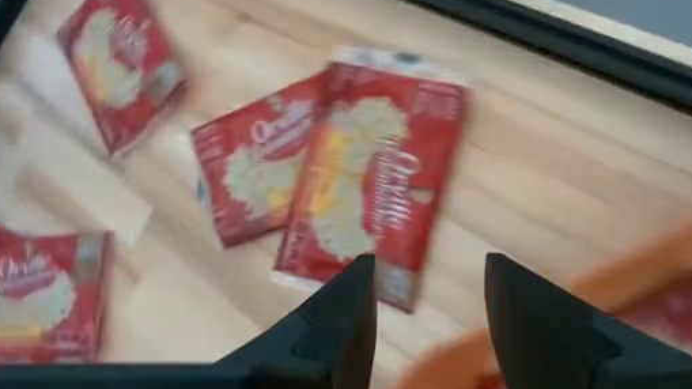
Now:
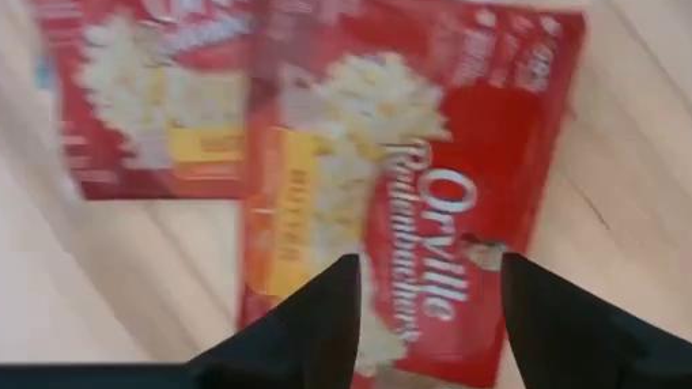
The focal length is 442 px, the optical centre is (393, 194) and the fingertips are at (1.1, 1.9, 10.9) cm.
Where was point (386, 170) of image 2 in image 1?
[377, 151]
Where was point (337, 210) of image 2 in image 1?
[352, 169]
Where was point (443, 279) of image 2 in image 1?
[399, 208]
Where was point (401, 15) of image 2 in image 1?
[391, 82]
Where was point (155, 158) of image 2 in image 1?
[260, 210]
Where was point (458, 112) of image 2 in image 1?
[414, 125]
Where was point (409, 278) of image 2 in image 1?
[382, 206]
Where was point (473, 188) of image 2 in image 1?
[418, 163]
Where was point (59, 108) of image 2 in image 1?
[211, 200]
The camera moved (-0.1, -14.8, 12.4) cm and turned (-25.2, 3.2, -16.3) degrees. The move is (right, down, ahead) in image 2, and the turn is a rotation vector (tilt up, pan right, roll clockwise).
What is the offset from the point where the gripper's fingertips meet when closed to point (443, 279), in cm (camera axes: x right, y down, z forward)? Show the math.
Same point in image 1: (399, 208)
Lens distortion: small
Corrected for the turn = (399, 208) rotated by (25.2, -3.2, 16.3) degrees = (399, 3)
Disparity in y = 3 − 279 = -276 px
Pixels from centre = 3 − 194 = -191 px
Depth = (focal length × move down − pixels from centre × move ahead) ÷ disparity = (442 × (-14.8) − (-191) × 12.4) ÷ (-276) = (-6541.6 − (-2368.4)) ÷ (-276) = -4173.2 ÷ (-276) = 15.1 cm
Right of the camera = (x − centre x) × depth ÷ focal length = (443 − 393) × 15.1 ÷ 442 = 1.7 cm
Down from the camera = (y − centre y) × depth ÷ focal length = (279 − 194) × 15.1 ÷ 442 = 2.9 cm
From the fingertips = (right, down, depth) − fingertips = (1.7, 2.9, 15.1) − (1.1, 1.9, 10.9) = (0.6, 1.0, 4.2) cm
Between the fingers? no
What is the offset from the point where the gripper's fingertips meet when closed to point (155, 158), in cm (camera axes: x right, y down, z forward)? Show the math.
Same point in image 1: (260, 210)
Lens distortion: small
Corrected for the turn = (260, 210) rotated by (25.2, -3.2, 16.3) degrees = (248, -43)
Disparity in y = -43 − 158 = -201 px
Pixels from centre = -43 − 194 = -237 px
Depth = (focal length × move down − pixels from centre × move ahead) ÷ disparity = (442 × (-14.8) − (-237) × 12.4) ÷ (-201) = (-6541.6 − (-2938.8)) ÷ (-201) = -3602.8 ÷ (-201) = 17.9 cm
Right of the camera = (x − centre x) × depth ÷ focal length = (155 − 393) × 17.9 ÷ 442 = -9.6 cm
Down from the camera = (y − centre y) × depth ÷ focal length = (158 − 194) × 17.9 ÷ 442 = -1.5 cm
From the fingertips = (right, down, depth) − fingertips = (-9.6, -1.5, 17.9) − (1.1, 1.9, 10.9) = (-10.7, -3.4, 7.0) cm
Between the fingers? no
